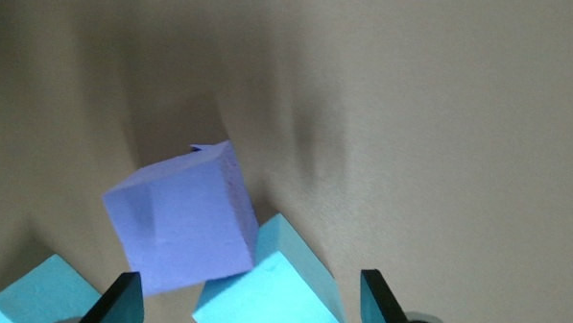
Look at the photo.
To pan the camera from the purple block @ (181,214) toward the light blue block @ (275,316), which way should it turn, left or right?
right
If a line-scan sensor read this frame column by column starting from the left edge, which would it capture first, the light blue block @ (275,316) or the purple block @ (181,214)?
the purple block
